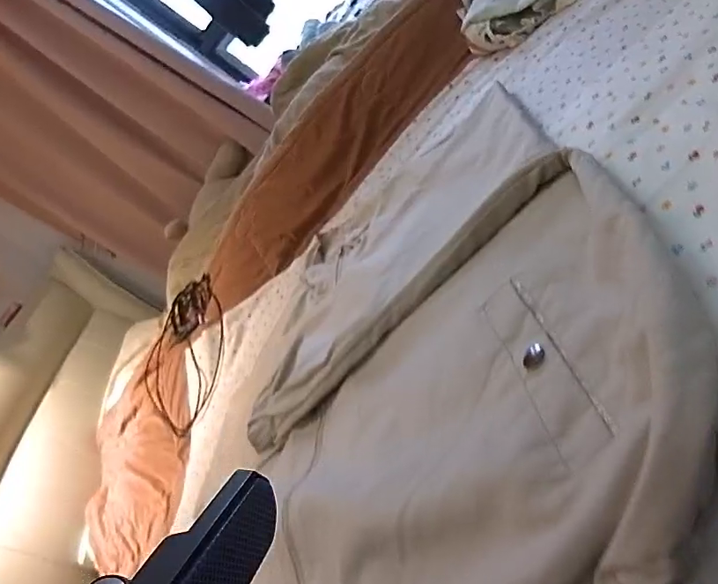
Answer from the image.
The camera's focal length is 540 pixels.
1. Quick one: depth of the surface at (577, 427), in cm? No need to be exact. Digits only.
23
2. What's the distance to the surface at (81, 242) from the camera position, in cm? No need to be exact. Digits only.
201
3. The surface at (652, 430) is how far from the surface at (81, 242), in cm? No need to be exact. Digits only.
225
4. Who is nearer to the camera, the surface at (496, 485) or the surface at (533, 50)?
surface at (496, 485)
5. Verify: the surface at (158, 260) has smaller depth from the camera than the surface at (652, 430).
No
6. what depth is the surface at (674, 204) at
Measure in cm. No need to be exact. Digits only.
26
